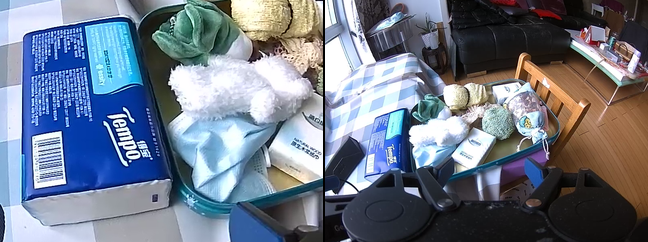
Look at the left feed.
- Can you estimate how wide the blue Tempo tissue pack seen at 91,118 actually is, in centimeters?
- around 9.1 centimeters
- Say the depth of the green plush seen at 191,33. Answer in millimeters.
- around 292 millimeters
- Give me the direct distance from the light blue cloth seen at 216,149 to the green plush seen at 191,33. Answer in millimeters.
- around 99 millimeters
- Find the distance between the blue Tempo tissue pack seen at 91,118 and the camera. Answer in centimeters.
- around 24.8 centimeters
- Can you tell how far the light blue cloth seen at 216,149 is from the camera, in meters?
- around 0.249 meters
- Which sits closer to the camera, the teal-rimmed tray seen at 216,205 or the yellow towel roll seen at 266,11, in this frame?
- the teal-rimmed tray
